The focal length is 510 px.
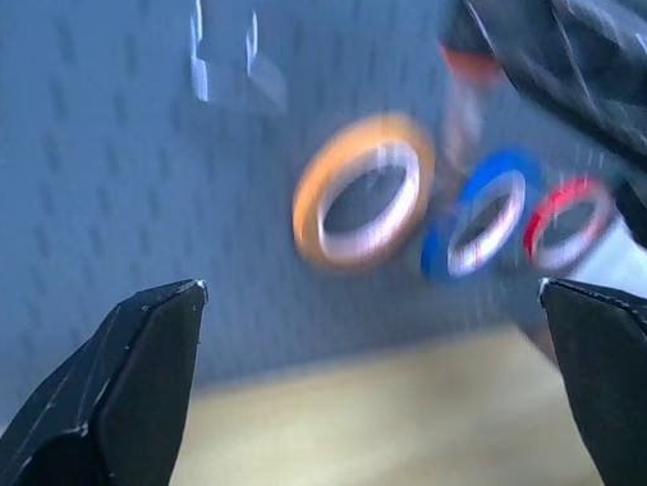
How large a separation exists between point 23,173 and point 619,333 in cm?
22.1

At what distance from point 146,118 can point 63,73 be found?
3.6 cm

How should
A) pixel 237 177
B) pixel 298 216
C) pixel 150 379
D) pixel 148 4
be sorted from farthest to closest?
pixel 298 216, pixel 237 177, pixel 148 4, pixel 150 379

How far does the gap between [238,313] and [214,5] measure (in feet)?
0.638

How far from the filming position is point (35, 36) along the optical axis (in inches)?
7.16

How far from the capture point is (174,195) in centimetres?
25.1

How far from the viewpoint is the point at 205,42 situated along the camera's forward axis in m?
0.209

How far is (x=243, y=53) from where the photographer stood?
219mm

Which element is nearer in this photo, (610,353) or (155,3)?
(610,353)

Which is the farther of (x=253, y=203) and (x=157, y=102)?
(x=253, y=203)

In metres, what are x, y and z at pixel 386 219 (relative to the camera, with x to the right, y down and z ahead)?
(0.042, -0.015, 0.333)

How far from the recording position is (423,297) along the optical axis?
0.429 meters

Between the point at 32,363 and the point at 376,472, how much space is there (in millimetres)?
247

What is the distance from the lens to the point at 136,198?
0.243 meters

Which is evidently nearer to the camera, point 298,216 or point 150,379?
point 150,379

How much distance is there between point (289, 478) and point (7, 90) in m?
0.289

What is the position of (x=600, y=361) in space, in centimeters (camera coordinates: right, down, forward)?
(4.7, 2.0, 8.5)

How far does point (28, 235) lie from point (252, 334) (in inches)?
6.55

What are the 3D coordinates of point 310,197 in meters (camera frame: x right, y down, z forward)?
(-0.008, -0.026, 0.289)

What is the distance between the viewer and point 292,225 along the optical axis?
302mm

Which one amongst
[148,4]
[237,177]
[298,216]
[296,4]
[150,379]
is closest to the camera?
[150,379]

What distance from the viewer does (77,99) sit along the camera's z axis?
0.202m

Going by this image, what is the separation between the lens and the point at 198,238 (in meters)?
0.277
